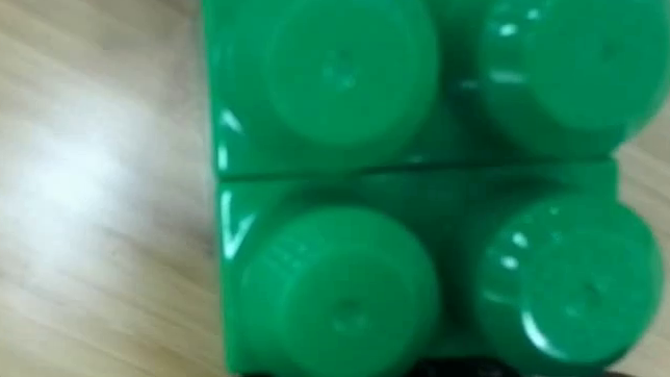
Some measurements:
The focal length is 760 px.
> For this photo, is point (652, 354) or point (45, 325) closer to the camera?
Point (45, 325).
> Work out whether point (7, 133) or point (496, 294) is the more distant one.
Point (7, 133).
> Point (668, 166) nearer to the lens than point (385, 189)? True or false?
False.
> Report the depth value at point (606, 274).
4.4 inches.
